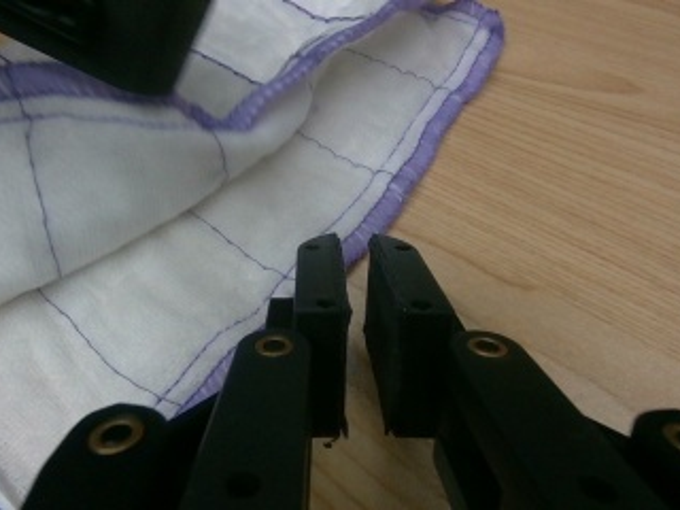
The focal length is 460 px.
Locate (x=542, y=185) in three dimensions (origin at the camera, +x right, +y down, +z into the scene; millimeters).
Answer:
(62, -21, 145)

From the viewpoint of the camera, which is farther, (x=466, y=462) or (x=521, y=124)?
(x=521, y=124)

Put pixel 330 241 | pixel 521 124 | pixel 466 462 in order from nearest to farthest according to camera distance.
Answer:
1. pixel 466 462
2. pixel 330 241
3. pixel 521 124

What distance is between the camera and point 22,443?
10.4 cm

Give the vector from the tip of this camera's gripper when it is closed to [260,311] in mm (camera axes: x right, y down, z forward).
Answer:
(-22, 7, 10)

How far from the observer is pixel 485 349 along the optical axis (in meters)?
0.072

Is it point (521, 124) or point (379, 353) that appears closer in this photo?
point (379, 353)

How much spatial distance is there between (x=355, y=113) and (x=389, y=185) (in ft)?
0.113

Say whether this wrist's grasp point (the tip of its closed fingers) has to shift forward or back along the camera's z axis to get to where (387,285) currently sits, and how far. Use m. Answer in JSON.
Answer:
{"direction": "back", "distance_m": 0.030}

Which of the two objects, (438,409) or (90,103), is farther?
(90,103)

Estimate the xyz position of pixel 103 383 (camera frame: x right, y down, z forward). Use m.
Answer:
(-0.060, 0.032, 0.111)

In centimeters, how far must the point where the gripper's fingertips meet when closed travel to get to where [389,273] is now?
2.9

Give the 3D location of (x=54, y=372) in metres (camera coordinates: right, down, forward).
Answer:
(-0.073, 0.030, 0.112)

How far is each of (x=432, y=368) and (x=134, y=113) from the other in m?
0.114

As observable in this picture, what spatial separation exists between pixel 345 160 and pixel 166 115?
0.187 ft

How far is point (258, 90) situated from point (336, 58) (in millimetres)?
38

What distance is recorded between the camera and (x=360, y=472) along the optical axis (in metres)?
0.103

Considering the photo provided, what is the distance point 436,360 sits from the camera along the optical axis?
7.6 centimetres

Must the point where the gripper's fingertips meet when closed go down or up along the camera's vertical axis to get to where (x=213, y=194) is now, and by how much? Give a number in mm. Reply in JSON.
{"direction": "up", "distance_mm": 28}

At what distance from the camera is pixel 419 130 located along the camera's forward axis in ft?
0.510

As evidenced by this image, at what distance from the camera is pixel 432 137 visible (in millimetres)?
154

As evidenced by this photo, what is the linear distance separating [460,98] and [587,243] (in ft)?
0.210

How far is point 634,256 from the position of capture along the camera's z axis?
133 mm

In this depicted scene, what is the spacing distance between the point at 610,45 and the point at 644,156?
55 mm

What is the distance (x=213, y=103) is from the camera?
15.0 cm

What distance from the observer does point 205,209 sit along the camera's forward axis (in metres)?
0.139

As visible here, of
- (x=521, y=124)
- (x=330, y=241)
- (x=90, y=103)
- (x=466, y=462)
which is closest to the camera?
(x=466, y=462)
